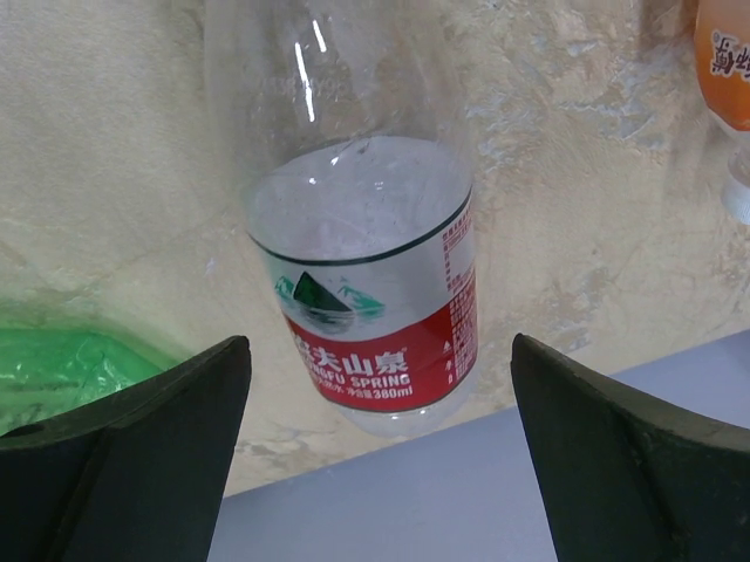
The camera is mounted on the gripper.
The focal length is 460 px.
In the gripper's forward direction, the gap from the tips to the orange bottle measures 0.040 m.
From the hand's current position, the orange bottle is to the right.
